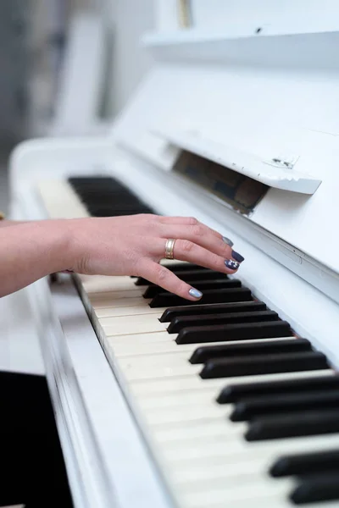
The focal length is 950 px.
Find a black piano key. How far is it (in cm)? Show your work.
Position in the image: (263, 365)
Opposite edges: (202, 370), (325, 360)
Size in the image = √((325 - 202)² + (370 - 360)²) = 123 px
Actual size ≈ 8.3 cm
Depth = focal length · actual size / size in the image = 950 · 8.3 / 123 = 64.1 cm
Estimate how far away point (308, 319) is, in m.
0.69
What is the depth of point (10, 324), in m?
0.89
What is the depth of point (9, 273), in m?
0.74
